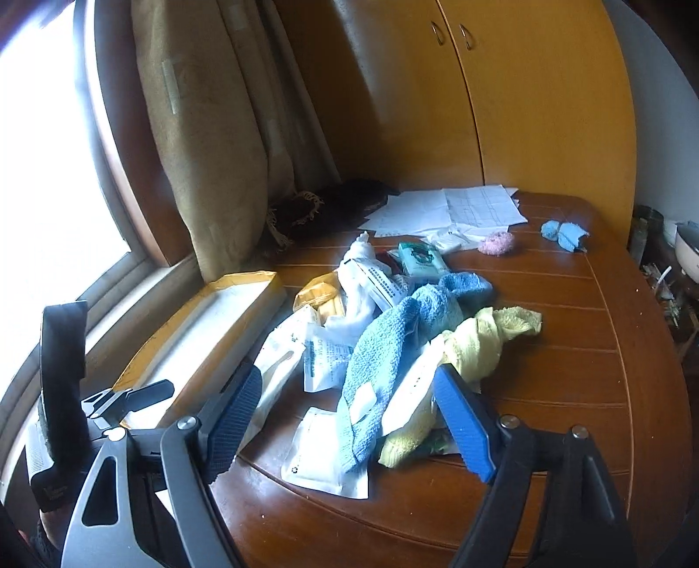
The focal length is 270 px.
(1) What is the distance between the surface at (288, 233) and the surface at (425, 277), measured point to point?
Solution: About 14.2 in
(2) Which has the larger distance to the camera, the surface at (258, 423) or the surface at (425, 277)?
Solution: The surface at (425, 277)
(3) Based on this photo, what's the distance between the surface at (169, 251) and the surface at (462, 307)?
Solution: About 19.7 in
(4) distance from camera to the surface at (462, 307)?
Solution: About 10.3 in
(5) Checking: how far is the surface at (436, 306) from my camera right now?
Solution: About 8.2 in
